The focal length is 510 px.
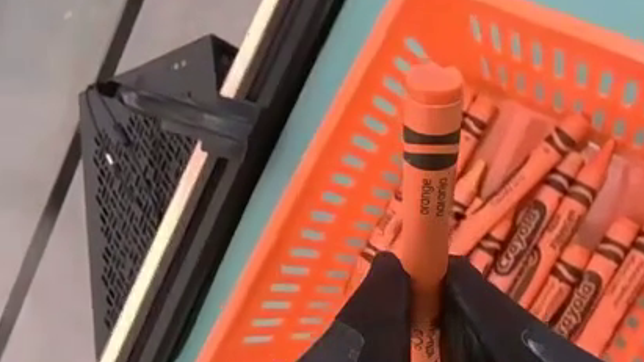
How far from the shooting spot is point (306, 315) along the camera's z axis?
0.604ft

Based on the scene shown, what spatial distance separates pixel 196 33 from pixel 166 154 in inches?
32.63

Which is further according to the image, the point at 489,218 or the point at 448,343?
the point at 489,218

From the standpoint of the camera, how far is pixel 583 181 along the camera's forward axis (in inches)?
5.92

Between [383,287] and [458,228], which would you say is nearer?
[383,287]

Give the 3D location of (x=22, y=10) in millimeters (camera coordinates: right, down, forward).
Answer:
(-959, -550, 1754)

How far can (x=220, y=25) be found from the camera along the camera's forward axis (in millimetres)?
1310

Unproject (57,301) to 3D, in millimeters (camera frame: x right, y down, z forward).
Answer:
(-756, 349, 1532)

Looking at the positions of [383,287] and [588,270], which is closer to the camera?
[383,287]

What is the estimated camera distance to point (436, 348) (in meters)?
0.093

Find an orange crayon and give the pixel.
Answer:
(423, 190)

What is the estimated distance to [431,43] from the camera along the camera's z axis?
158mm

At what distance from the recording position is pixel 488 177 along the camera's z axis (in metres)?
0.170

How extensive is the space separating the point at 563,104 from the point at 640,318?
2.61 inches

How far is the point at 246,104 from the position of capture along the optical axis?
0.205m

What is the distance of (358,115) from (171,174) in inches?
18.66

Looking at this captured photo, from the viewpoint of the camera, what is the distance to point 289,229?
15.8 centimetres

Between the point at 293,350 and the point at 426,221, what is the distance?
11.8 cm
